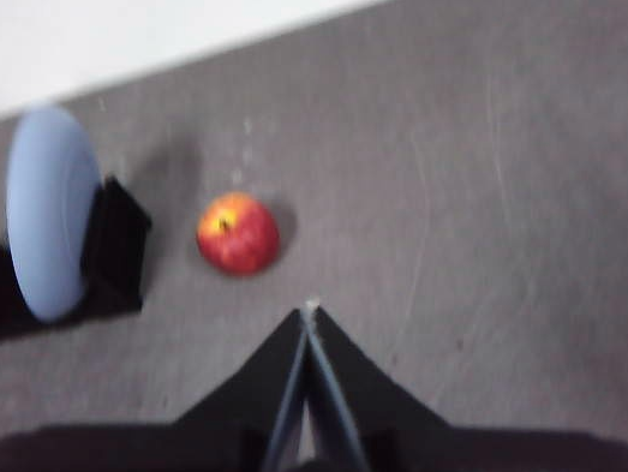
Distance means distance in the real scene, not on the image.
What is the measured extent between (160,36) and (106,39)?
7.4cm

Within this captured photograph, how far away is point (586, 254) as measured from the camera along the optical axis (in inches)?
17.56

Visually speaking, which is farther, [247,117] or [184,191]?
[247,117]

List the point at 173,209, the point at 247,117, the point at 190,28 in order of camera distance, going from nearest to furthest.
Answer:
the point at 173,209, the point at 247,117, the point at 190,28

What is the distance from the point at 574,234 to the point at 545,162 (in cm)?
8.3

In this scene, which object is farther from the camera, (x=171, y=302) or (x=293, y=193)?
(x=293, y=193)

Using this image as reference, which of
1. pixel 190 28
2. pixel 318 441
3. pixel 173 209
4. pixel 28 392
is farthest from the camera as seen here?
pixel 190 28

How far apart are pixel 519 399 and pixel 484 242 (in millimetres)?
138

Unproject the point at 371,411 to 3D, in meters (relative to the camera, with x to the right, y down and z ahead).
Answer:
(0.009, 0.027, 0.084)

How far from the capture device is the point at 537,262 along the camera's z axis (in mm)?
453

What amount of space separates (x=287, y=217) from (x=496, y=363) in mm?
243

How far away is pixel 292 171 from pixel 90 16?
0.374 m

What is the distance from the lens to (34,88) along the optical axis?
2.601ft

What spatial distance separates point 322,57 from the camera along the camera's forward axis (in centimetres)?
69.7

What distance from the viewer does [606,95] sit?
0.533m

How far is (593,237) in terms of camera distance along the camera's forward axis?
0.453 meters

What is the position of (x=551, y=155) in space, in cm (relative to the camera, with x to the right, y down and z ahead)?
(22.3, -7.6, 51.0)

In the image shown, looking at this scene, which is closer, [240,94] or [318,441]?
[318,441]

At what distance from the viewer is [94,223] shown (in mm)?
506

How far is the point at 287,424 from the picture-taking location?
9.5 centimetres

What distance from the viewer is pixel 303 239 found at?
531 mm

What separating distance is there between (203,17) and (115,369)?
0.480 m

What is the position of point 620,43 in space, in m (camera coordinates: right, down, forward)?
(0.322, -0.203, 0.568)
